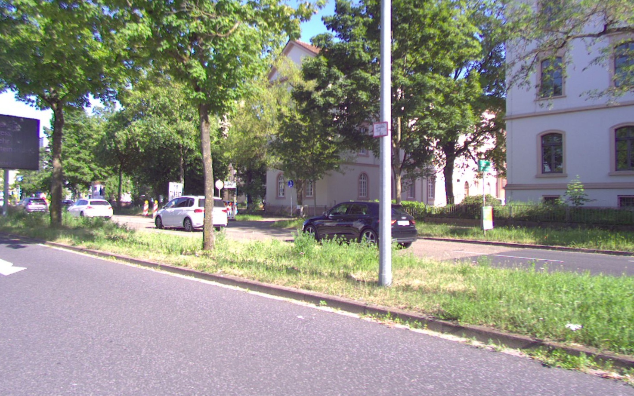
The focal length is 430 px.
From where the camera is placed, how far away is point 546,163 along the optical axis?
24027 mm

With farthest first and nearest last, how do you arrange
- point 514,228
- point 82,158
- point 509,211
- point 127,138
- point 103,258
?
point 82,158
point 127,138
point 509,211
point 514,228
point 103,258

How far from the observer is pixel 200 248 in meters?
9.38

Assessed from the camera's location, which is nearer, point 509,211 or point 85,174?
point 509,211

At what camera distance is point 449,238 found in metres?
17.1

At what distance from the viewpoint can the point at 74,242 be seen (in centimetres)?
1182

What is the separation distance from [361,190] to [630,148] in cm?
2078

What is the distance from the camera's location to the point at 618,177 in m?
21.4

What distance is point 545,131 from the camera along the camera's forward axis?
23.7m

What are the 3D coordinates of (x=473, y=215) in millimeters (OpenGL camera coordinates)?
(8180, -863, -22446)

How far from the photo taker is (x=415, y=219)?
1224 centimetres

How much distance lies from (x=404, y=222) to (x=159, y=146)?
3331 centimetres

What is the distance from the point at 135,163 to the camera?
45.5 m

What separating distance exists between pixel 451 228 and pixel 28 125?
2219cm

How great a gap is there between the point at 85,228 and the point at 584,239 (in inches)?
692

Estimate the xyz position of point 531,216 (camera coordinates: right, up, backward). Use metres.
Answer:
(10.16, -0.84, -20.36)

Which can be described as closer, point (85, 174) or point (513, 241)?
point (513, 241)

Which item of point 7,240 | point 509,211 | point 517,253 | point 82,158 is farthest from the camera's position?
point 82,158

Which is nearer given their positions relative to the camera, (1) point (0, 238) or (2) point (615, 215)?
(1) point (0, 238)

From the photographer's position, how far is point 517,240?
15.5m

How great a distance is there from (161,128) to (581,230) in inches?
1253

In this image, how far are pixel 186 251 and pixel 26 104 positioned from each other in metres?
11.6

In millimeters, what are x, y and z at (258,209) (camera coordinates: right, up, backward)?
(-5434, -976, -39761)
